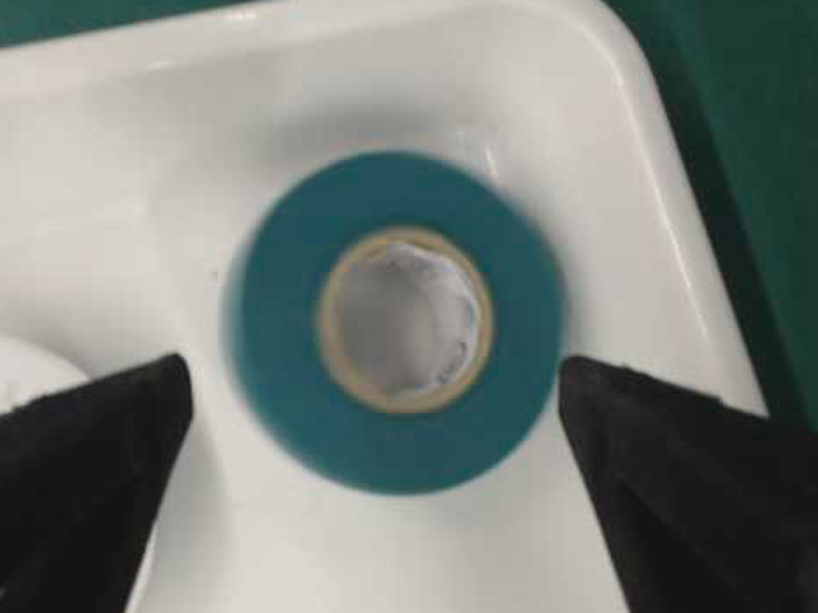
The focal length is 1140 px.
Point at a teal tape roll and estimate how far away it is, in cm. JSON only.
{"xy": [397, 320], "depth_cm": 25.7}
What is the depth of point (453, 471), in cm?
23.4
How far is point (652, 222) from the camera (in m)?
0.238
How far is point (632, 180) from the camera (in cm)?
24.0
